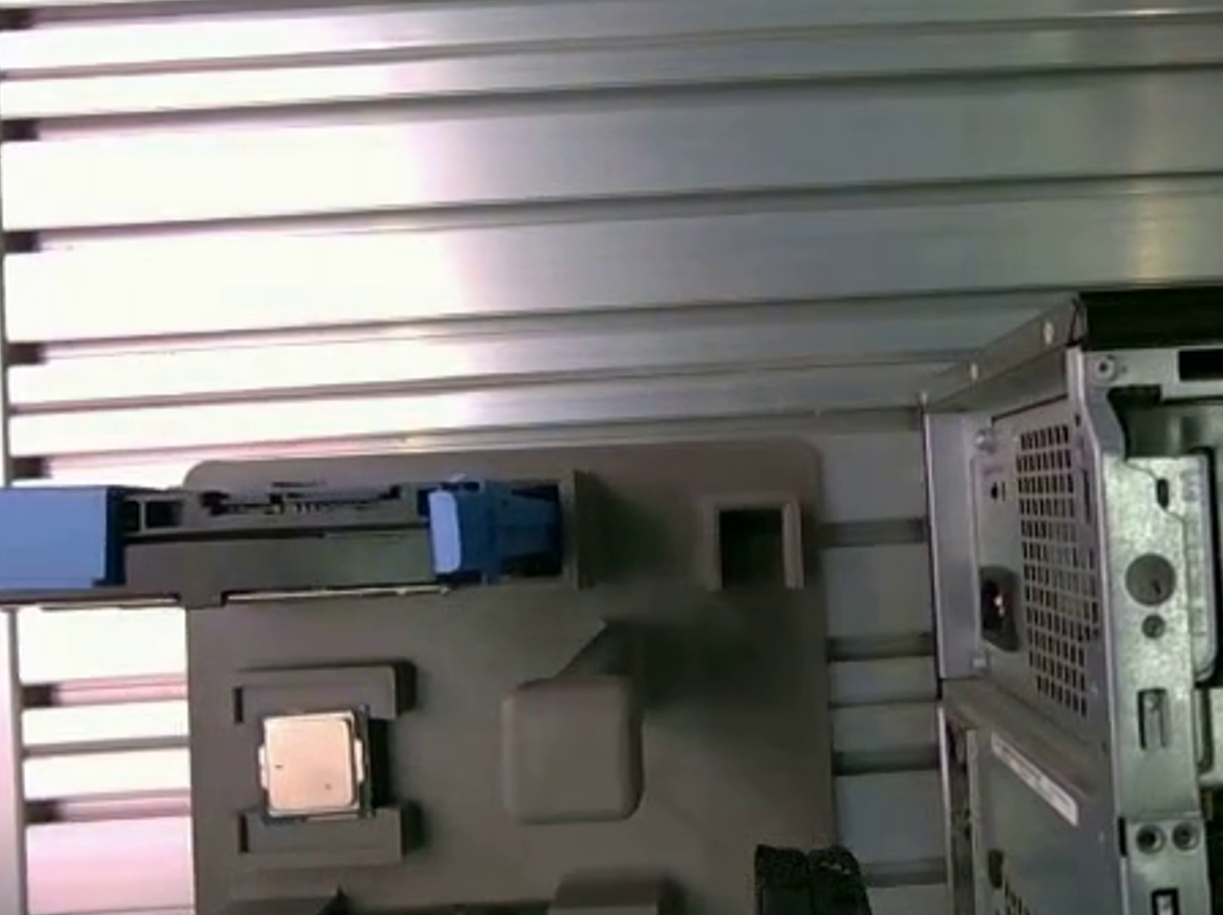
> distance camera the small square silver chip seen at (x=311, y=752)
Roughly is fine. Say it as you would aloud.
Thirty-five centimetres
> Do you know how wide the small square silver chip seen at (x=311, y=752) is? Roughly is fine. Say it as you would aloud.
Three centimetres
